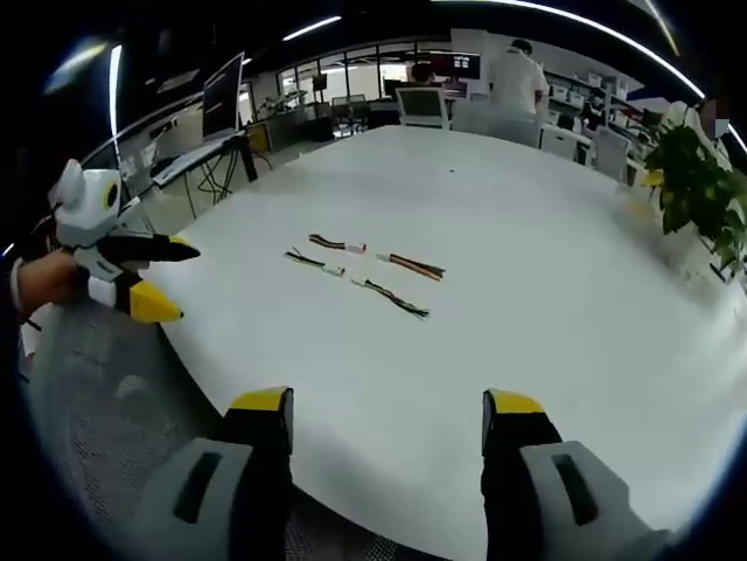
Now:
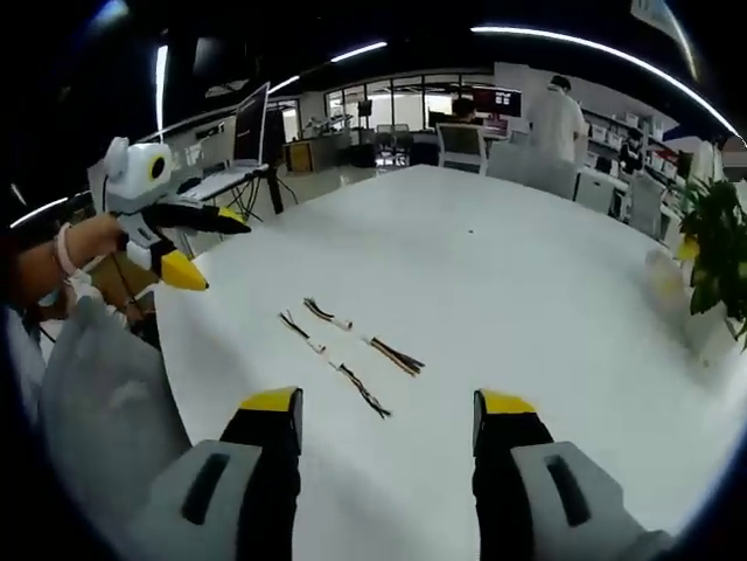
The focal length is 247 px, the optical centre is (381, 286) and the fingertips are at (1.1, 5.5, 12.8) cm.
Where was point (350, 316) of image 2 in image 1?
[362, 240]
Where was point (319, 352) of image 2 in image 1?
[338, 274]
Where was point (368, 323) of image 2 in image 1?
[380, 244]
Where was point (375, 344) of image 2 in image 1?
[394, 259]
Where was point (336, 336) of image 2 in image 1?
[351, 259]
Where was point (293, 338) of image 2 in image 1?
[307, 268]
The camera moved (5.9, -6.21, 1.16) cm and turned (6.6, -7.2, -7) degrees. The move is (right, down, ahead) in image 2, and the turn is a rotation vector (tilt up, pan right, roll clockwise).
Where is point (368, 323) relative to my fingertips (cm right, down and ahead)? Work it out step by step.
Same point in image 1: (380, 244)
Lens distortion: small
Corrected for the turn = (380, 244) rotated by (-6.6, 7.2, 7) degrees = (414, 275)
Parallax in y = 275 − 323 = -48 px
Pixels from centre = 275 − 286 = -11 px
Depth = (focal length × move down − pixels from centre × move ahead) / parallax = (247 × (-6.21) − (-11) × 1.16) / (-48) = (-1533.87 − (-12.76)) / (-48) = -1521.11 / (-48) = 31.7 cm
Right of the camera = (x − centre x) × depth / focal length = (368 − 381) × 31.7 / 247 = -1.7 cm
Down from the camera = (y − centre y) × depth / focal length = (323 − 286) × 31.7 / 247 = 4.7 cm
Offset = (right, down, depth) − fingertips = (-1.7, 4.7, 31.7) − (1.1, 5.5, 12.8) = (-2.8, -0.8, 18.9) cm
Is that point where the fingertips would close? no
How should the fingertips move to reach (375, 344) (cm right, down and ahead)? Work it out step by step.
Same point in image 1: (394, 259)
Lens distortion: small
Corrected for the turn = (394, 259) rotated by (-6.6, 7.2, 7) degrees = (427, 291)
Parallax in y = 291 − 344 = -53 px
Pixels from centre = 291 − 286 = 5 px
Depth = (focal length × move down − pixels from centre × move ahead) / parallax = (247 × (-6.21) − 5 × 1.16) / (-53) = (-1533.87 − 5.8) / (-53) = -1539.67 / (-53) = 29.1 cm
Right of the camera ≈ -0.7 cm
Down from the camera ≈ 7.0 cm
Offset = (right, down, depth) − fingertips = (-0.7, 7.0, 29.1) − (1.1, 5.5, 12.8) = (-1.8, 1.5, 16.3) cm
Is that point where the fingertips would close? no
